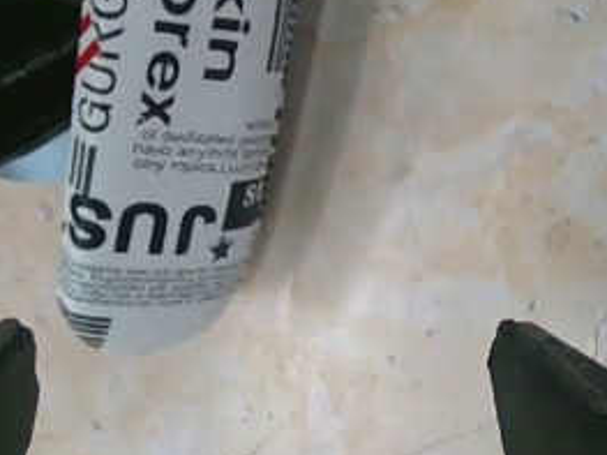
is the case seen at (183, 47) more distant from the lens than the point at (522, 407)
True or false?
True.
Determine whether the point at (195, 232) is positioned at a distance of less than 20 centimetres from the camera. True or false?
False.
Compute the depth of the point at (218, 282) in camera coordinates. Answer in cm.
About 27.5 centimetres.
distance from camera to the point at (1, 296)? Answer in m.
About 0.392 metres.
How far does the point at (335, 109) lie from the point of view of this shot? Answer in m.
About 0.298 metres.
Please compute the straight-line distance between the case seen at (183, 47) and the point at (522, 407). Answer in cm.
About 14.5 centimetres.
